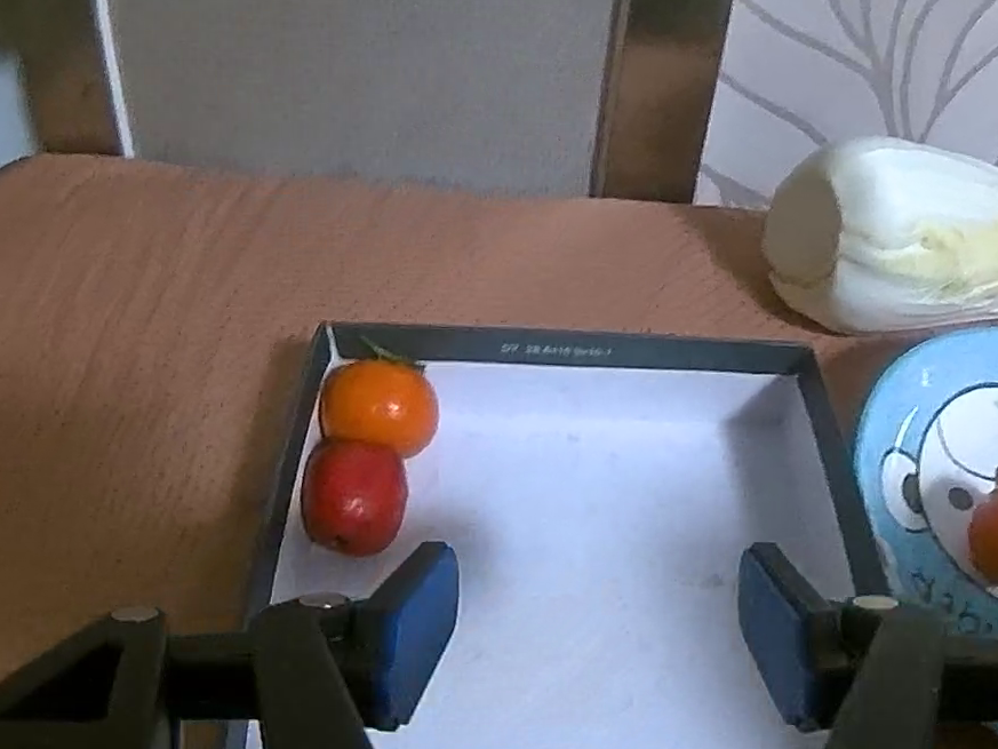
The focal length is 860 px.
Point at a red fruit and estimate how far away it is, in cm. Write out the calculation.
Pixel: (357, 489)
Opposite edges: (346, 552), (361, 442)
Size in the image = √((361 - 346)² + (552 - 442)²) = 111 px
Real size ≈ 3.3 cm
Depth = focal length · real size / size in the image = 860 · 3.3 / 111 = 25.6 cm
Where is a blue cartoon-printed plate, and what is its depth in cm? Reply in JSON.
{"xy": [959, 406], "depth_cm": 31.9}
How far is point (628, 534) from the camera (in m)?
0.271
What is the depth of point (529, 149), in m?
0.448
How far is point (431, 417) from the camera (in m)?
0.269
